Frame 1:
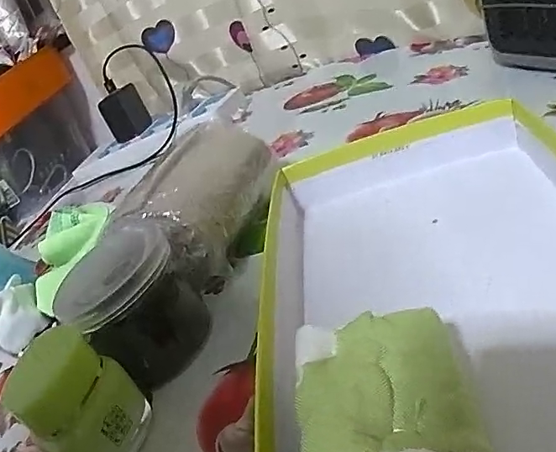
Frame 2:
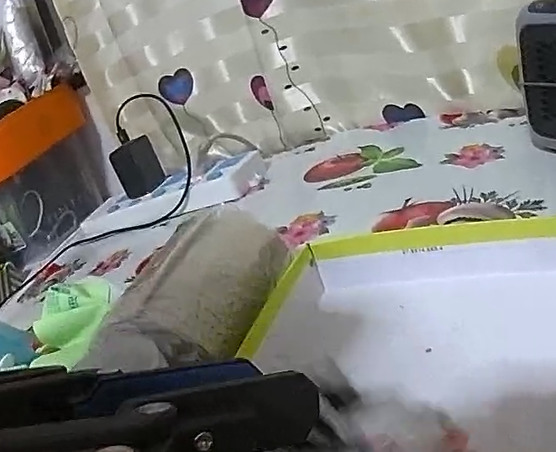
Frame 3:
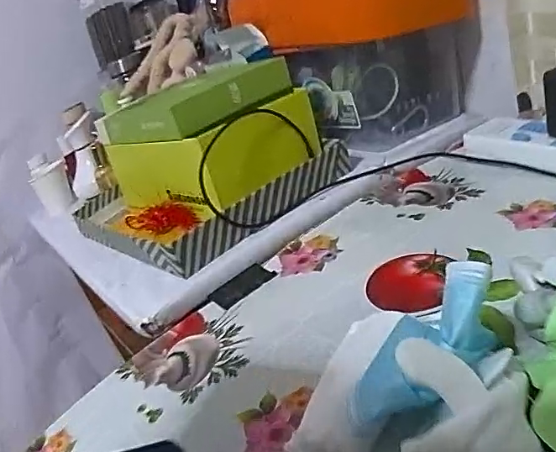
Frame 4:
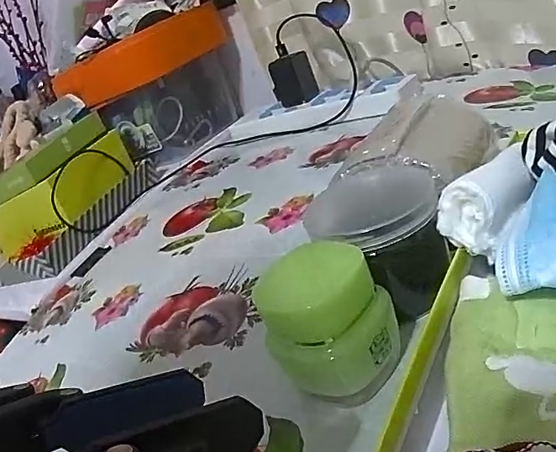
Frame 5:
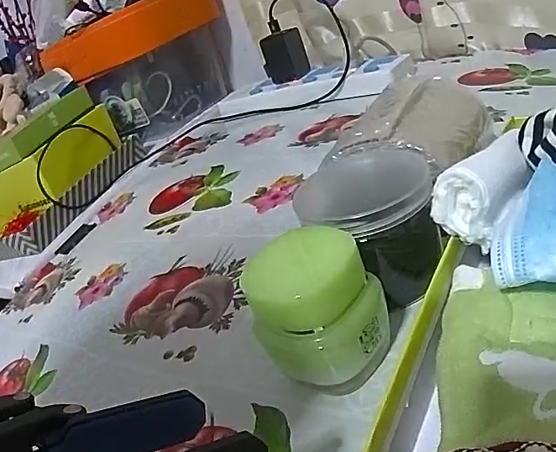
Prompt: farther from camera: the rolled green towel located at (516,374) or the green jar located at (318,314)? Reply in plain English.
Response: For the rolled green towel located at (516,374) versus the green jar located at (318,314), the deeper object is the green jar.

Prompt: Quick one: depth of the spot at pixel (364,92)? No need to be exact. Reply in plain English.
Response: The distance between the camera and the spot at pixel (364,92) comes out to 59 centimetres.

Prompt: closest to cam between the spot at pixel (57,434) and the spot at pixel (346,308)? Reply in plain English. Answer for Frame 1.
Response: Between the spot at pixel (57,434) and the spot at pixel (346,308), the lens is nearest to the spot at pixel (57,434).

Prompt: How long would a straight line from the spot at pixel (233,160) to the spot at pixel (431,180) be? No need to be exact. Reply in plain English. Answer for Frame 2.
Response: From the spot at pixel (233,160) to the spot at pixel (431,180) it is 25 centimetres.

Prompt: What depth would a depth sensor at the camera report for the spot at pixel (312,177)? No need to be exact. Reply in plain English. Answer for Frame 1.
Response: The range from the camera to the spot at pixel (312,177) is 33 centimetres.

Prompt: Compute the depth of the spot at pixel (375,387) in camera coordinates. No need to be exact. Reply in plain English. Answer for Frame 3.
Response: The depth of the spot at pixel (375,387) is 20 centimetres.

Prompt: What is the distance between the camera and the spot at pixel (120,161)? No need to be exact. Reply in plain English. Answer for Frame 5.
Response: Seen from the camera, the spot at pixel (120,161) lies at a depth of 71 centimetres.

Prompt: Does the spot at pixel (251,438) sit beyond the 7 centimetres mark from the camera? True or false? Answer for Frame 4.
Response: true

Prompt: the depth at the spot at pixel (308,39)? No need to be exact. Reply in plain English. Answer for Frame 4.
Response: The spot at pixel (308,39) lies at roughly 73 centimetres from the camera.

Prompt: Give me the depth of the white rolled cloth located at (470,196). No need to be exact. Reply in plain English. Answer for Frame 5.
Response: The camera sees the white rolled cloth located at (470,196) at a depth of 22 centimetres.

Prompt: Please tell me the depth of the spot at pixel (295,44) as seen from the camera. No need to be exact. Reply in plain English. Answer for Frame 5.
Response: Seen from the camera, the spot at pixel (295,44) lies at a depth of 65 centimetres.

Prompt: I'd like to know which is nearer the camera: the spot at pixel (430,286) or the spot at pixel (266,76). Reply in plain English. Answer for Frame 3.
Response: Comparing how far the spot at pixel (430,286) and the spot at pixel (266,76) are from the camera, the nearer is the spot at pixel (430,286).

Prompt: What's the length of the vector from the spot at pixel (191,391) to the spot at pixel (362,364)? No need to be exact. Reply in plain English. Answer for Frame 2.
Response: distance from the spot at pixel (191,391) to the spot at pixel (362,364) is roughly 15 centimetres

